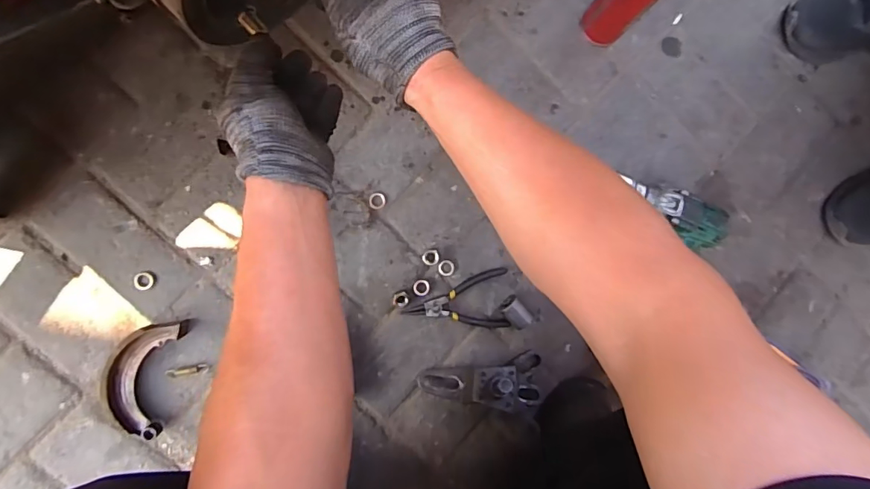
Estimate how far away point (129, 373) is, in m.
0.556
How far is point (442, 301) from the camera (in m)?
0.636
